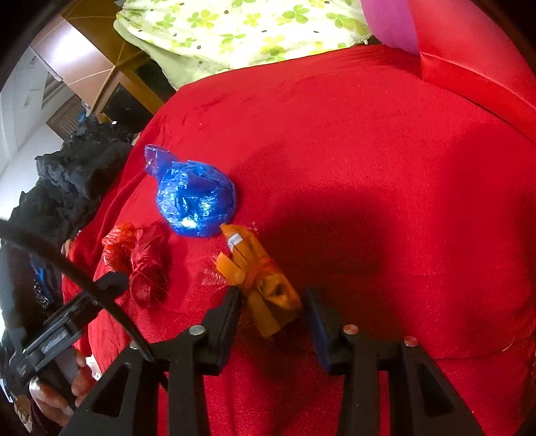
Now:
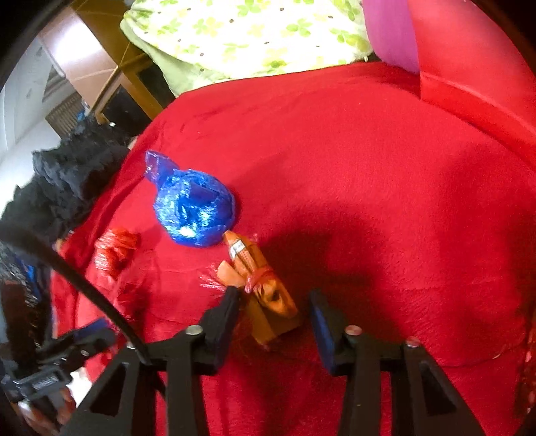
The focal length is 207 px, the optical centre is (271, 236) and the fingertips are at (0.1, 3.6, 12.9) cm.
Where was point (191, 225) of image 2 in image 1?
[193, 216]
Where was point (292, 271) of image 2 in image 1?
[294, 261]
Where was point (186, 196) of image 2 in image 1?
[184, 187]
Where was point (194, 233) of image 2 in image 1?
[195, 224]
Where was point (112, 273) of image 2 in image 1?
[120, 268]
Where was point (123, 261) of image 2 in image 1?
[129, 256]
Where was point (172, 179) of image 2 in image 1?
[171, 171]
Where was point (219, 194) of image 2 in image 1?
[219, 183]
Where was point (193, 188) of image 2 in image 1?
[192, 178]
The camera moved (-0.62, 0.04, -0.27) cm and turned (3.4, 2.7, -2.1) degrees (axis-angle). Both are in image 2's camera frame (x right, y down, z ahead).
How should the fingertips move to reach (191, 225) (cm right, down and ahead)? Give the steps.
In image 1: (193, 216)
Lens distortion: small
Corrected for the turn = (193, 216) rotated by (-3.4, -2.7, 2.1) degrees = (183, 225)
Shift in x = 183 - 191 = -8 px, too small to triangulate
Depth by eye ≈ 15.5 cm
Right of the camera ≈ -6.3 cm
Down from the camera ≈ -0.9 cm
Offset = (right, down, depth) - fingertips = (-6.3, -0.9, 15.5) - (0.1, 3.6, 12.9) = (-6.4, -4.5, 2.6) cm
Between the fingers? no
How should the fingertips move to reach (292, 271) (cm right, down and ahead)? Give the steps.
In image 1: (294, 261)
Lens distortion: small
Corrected for the turn = (294, 261) rotated by (-3.4, -2.7, 2.1) degrees = (283, 274)
Shift in x = 283 - 292 = -9 px, too small to triangulate
Depth by eye ≈ 13.6 cm
Right of the camera = (x - centre x) * depth / focal length = (292 - 271) * 13.6 / 207 = 1.4 cm
Down from the camera = (y - centre y) * depth / focal length = (271 - 236) * 13.6 / 207 = 2.3 cm
Offset = (right, down, depth) - fingertips = (1.4, 2.3, 13.6) - (0.1, 3.6, 12.9) = (1.3, -1.3, 0.7) cm
Between the fingers? maybe
